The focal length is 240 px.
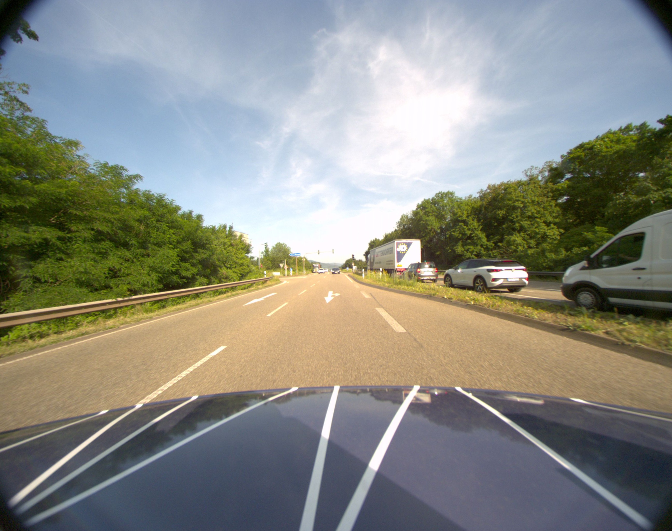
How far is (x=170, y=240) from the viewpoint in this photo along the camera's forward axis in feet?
43.8

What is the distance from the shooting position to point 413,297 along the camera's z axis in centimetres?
1123

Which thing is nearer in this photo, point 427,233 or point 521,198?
point 521,198

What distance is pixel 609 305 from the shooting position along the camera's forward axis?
5.68 metres

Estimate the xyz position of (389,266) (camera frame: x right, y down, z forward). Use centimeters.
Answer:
(571, -14, 2614)

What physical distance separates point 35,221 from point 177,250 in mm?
6805

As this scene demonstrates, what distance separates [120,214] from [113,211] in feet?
2.25

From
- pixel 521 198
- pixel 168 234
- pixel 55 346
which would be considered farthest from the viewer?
pixel 521 198

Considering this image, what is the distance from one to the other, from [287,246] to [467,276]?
72.2 metres

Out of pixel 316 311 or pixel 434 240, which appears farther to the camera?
pixel 434 240

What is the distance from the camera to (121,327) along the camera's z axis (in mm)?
7132

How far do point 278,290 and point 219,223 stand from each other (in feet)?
61.8

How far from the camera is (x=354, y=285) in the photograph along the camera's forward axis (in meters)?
19.6

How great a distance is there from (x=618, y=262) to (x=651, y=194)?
2201 cm

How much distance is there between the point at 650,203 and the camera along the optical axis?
1675 cm

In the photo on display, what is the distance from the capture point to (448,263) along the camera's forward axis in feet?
151

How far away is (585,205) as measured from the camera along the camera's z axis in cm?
3273

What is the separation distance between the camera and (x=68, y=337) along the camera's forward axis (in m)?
6.40

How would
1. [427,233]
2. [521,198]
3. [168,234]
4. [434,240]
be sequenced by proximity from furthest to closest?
1. [434,240]
2. [427,233]
3. [521,198]
4. [168,234]

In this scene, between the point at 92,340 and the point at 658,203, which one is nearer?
the point at 92,340

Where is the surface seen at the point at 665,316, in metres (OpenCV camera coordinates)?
(6.59, 0.98, 4.75)

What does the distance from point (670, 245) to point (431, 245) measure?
47.6m

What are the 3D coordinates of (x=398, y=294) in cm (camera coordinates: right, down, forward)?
(328, 143, 1256)
